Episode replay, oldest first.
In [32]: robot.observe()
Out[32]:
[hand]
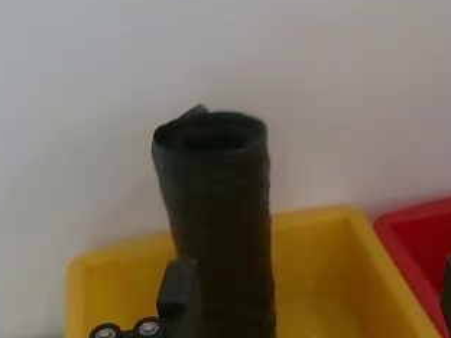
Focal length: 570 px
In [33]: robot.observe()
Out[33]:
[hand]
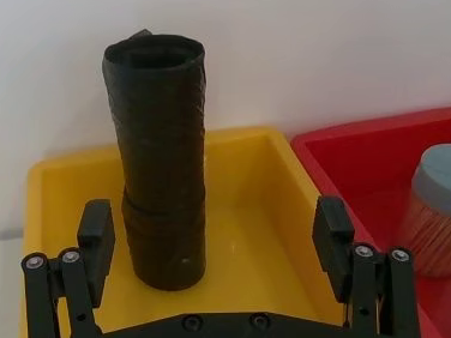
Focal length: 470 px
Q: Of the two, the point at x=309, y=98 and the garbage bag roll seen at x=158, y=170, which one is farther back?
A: the point at x=309, y=98
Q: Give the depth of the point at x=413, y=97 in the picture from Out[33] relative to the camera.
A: approximately 37.9 centimetres
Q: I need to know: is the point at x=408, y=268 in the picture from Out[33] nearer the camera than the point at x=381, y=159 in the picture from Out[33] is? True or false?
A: true
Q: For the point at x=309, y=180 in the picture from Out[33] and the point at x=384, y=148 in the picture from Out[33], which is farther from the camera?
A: the point at x=384, y=148 in the picture from Out[33]
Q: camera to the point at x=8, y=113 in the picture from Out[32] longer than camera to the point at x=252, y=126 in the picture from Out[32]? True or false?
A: true
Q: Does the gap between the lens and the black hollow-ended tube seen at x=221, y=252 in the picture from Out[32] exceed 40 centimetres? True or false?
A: false
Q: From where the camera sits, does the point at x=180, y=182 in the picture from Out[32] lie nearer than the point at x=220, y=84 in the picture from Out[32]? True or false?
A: true
